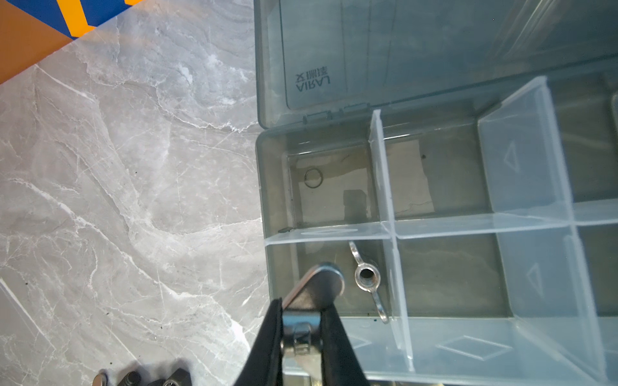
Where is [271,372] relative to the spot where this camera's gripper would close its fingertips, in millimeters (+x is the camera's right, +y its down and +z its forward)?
(-7, -6, -39)

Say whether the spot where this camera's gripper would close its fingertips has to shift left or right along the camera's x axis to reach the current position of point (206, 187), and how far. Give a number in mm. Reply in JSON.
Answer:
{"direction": "left", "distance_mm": 89}

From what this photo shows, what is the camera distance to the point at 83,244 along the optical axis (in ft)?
0.781

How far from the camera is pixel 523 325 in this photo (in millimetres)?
130

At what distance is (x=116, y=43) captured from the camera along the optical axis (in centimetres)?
24.2

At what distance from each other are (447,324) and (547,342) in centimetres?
4.5

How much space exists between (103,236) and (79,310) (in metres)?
0.082

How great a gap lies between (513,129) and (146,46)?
1.060 ft

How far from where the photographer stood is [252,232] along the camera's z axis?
0.191 metres

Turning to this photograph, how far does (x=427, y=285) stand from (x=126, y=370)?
291 mm

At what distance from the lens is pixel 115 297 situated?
8.82 inches

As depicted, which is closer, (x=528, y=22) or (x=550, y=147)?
(x=550, y=147)

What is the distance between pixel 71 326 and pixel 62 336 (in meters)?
0.018

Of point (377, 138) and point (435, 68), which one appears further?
point (435, 68)

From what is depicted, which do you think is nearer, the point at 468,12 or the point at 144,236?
the point at 468,12

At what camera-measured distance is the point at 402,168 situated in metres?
0.162

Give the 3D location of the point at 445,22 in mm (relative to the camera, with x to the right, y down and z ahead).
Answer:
(107, -116, 161)

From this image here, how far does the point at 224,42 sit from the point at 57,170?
24.5 centimetres

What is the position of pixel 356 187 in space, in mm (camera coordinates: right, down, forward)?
(42, 0, 170)

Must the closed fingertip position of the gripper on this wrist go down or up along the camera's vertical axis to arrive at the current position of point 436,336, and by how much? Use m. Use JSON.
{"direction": "down", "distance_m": 0.035}

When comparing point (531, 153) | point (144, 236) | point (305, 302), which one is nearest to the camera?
point (305, 302)

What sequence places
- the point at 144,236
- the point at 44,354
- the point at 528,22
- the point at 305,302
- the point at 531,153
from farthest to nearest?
the point at 44,354
the point at 144,236
the point at 528,22
the point at 531,153
the point at 305,302

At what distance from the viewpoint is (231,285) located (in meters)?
0.193

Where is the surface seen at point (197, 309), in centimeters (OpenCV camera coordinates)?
(-9.7, 10.5, 20.0)

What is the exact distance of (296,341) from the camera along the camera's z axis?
6.9cm

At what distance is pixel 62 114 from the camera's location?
0.841 ft

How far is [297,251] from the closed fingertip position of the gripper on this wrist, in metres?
0.084
